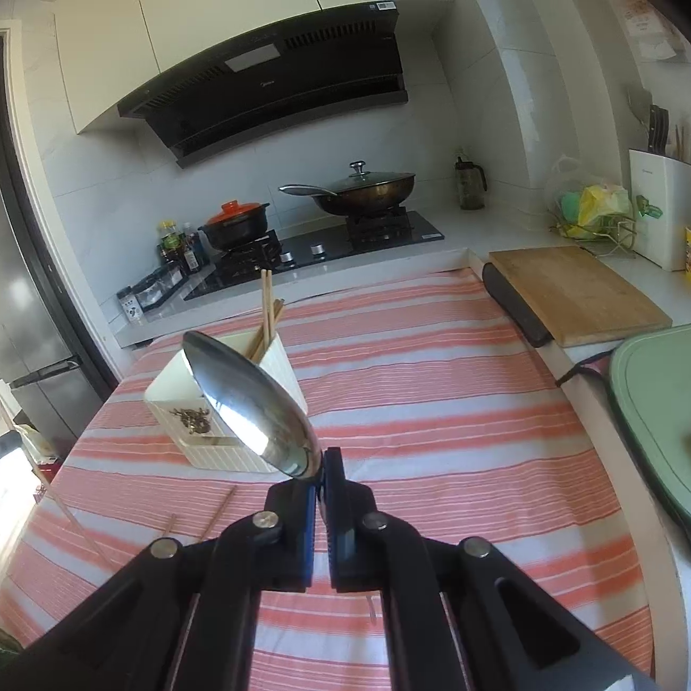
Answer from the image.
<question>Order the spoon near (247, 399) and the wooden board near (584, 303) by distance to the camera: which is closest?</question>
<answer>The spoon is nearer.</answer>
